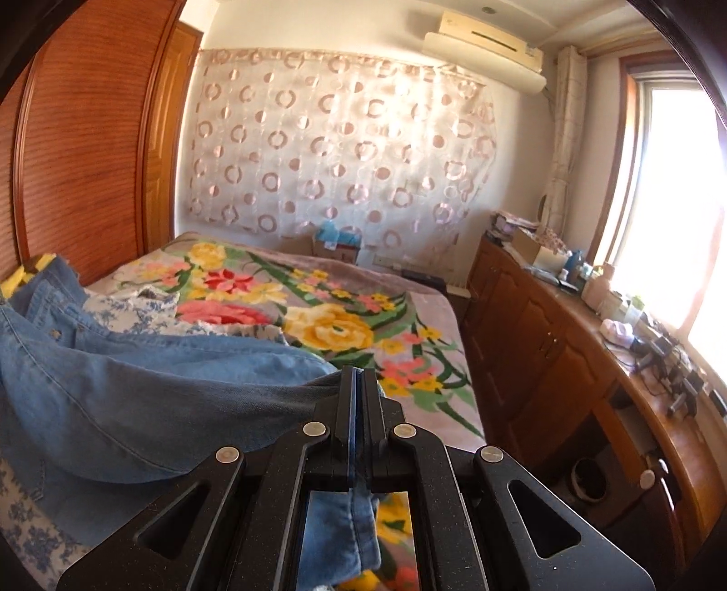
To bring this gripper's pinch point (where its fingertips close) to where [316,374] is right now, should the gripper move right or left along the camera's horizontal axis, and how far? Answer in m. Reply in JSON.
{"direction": "left", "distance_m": 0.050}

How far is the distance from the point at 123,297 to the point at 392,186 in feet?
5.554

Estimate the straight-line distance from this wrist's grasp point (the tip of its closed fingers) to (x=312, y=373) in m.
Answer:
0.230

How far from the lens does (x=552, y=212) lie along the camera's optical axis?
4.587 ft

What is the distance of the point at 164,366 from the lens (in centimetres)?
27.9

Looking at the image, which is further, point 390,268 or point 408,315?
point 390,268

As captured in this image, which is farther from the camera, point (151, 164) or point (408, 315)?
point (151, 164)

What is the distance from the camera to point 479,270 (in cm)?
189.1

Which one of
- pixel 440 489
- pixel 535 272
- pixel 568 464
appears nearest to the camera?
pixel 440 489

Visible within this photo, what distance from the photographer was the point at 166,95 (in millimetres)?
1285

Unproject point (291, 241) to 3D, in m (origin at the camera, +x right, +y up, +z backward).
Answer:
(-0.483, 0.446, -2.021)

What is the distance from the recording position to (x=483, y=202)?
69.60 inches

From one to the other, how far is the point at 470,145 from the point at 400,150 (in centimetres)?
49.8

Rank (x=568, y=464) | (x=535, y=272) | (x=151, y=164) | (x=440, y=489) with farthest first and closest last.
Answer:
(x=151, y=164) → (x=535, y=272) → (x=568, y=464) → (x=440, y=489)

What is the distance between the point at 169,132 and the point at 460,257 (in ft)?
8.099

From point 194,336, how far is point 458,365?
809 mm

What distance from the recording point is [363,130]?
1633 mm

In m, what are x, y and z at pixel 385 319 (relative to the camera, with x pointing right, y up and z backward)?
(0.113, -0.071, -1.057)

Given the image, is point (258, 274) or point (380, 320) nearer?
point (380, 320)

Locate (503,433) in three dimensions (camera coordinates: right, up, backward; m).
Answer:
(0.733, -0.656, -1.141)

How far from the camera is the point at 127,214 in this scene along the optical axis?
943 millimetres

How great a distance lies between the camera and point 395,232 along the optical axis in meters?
1.932

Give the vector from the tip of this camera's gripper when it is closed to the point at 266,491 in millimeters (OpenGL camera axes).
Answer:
(-22, -8, 77)

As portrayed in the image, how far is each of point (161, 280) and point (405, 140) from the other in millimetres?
1647

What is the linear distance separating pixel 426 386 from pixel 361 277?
65.4 cm

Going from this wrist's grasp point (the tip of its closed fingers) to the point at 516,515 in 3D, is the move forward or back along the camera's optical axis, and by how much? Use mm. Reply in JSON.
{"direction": "back", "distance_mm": 88}

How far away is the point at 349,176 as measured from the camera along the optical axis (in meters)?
1.797
